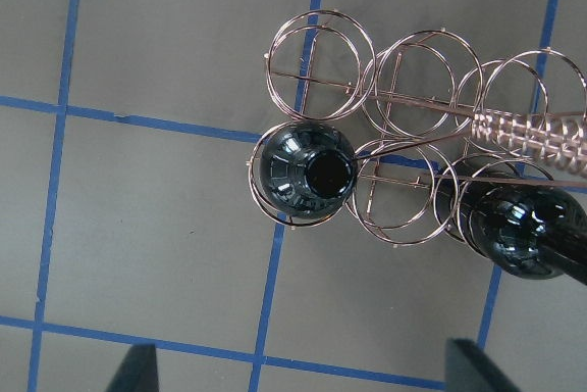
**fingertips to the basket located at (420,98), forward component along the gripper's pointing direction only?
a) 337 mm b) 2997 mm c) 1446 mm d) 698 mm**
a) 337 mm

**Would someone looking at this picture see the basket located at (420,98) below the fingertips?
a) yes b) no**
b) no

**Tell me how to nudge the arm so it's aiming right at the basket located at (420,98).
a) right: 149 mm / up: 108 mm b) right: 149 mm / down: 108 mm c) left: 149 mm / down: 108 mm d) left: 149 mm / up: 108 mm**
a) right: 149 mm / up: 108 mm

